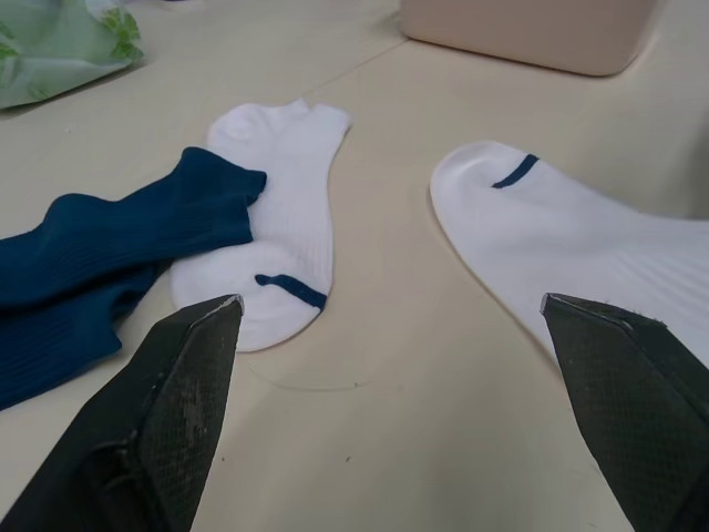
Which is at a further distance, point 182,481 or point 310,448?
point 310,448

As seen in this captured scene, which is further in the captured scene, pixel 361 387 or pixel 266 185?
pixel 266 185

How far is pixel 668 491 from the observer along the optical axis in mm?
62

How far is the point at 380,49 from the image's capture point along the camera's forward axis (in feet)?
1.398

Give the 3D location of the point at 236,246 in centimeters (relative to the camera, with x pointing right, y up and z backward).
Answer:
(-6.0, 0.9, -22.4)

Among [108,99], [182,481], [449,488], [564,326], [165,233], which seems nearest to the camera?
[182,481]

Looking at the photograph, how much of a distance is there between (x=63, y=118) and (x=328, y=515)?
0.367m

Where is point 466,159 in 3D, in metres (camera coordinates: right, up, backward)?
(0.072, 0.067, -0.280)

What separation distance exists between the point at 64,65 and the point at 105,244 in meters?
0.250

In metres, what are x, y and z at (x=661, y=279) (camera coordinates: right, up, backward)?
(0.142, -0.007, -0.200)

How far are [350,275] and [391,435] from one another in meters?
0.082

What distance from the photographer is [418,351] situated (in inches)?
7.15

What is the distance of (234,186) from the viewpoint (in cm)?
25.7

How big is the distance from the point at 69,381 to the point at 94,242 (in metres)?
0.073

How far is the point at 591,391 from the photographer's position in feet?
0.267

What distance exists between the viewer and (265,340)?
18.4cm

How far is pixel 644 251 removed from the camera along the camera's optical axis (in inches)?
8.39

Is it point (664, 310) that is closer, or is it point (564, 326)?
point (564, 326)

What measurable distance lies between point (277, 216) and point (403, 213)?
70mm

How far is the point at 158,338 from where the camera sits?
73 millimetres

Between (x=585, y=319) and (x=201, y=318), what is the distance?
2.81 inches

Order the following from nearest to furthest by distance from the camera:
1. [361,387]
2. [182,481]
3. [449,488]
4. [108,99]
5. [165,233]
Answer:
[182,481], [449,488], [361,387], [165,233], [108,99]

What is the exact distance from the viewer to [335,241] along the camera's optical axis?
0.765ft
